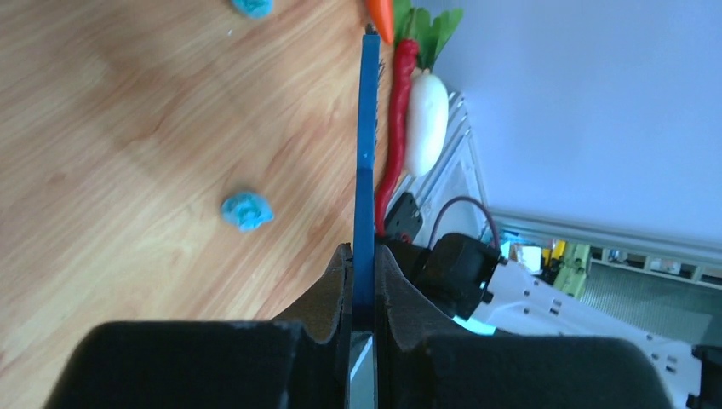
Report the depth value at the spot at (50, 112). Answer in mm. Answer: 206 millimetres
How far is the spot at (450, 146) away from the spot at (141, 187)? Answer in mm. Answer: 470 millimetres
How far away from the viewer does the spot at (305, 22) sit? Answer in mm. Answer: 338 millimetres
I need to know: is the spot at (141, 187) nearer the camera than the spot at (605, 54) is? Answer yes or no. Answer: Yes
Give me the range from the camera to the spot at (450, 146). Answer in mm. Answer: 608 millimetres
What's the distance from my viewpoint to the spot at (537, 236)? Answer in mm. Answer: 737 millimetres
